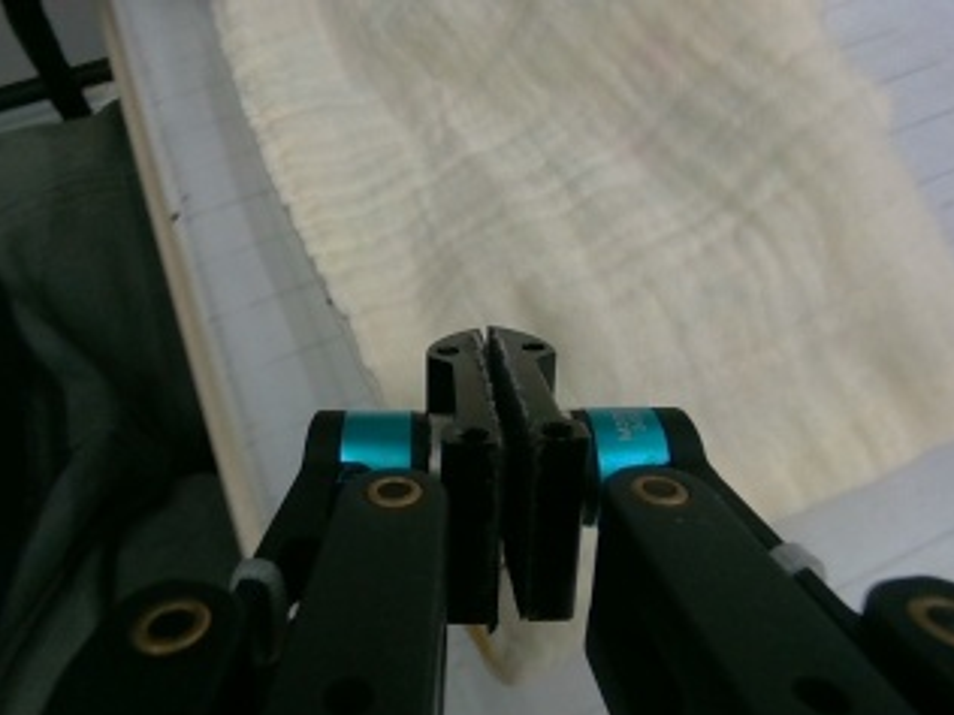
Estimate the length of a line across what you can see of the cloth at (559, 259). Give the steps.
Real span ~ 16.5 cm
Edges: (315, 259), (952, 259)
Apparent span = 952 - 315 = 637 px
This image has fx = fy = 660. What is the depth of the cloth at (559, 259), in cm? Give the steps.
Distance = focal length * real span / apparent span = 660 * 16.5 / 637 = 17.1 cm
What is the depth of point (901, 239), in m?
0.171
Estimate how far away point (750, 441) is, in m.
0.144
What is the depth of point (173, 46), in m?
0.238
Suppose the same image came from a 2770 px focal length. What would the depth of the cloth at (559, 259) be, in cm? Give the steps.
Distance = focal length * real span / apparent span = 2770 * 16.5 / 637 = 71.8 cm
